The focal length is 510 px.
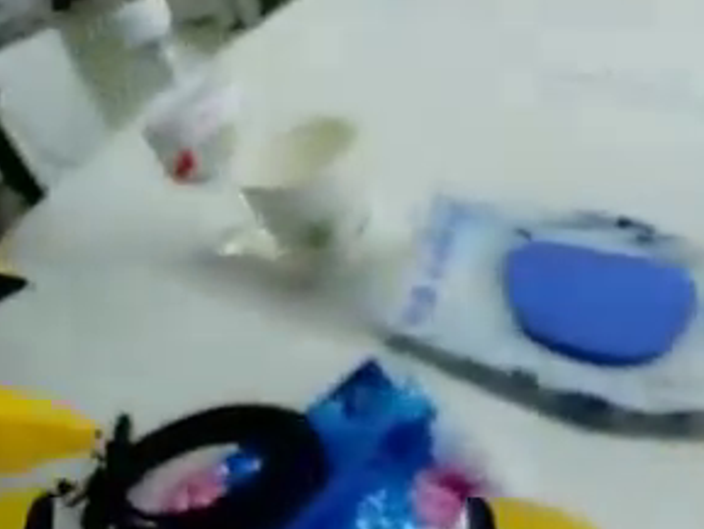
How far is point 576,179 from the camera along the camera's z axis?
0.326m

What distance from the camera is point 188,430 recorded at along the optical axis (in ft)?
0.789

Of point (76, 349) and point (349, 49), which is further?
point (349, 49)

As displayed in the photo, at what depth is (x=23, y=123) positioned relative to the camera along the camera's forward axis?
1.577 metres

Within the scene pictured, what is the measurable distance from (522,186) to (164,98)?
0.232m

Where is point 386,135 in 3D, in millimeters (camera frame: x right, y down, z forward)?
(30, -105, 414)

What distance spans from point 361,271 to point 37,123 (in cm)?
183.7

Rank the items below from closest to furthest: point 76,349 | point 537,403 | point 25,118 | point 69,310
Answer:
point 537,403, point 76,349, point 69,310, point 25,118

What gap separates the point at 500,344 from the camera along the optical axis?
23.8 cm

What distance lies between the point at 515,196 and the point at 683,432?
0.186 m

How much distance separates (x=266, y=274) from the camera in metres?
0.325

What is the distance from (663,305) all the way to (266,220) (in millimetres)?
213

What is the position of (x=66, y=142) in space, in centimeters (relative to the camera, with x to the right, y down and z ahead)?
(-108.1, -48.4, 173.6)

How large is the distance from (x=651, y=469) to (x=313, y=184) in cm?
20.6

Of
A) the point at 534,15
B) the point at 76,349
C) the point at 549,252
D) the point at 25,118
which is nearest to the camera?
the point at 549,252

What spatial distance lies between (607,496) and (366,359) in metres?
0.138

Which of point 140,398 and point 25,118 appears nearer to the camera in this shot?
point 140,398

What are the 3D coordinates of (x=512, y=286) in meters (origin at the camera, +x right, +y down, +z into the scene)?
(0.084, 0.011, 0.258)

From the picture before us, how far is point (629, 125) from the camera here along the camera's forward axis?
355 mm

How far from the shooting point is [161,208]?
413 millimetres

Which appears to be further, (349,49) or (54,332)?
(349,49)

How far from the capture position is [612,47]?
0.452m

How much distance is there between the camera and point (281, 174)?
284 mm
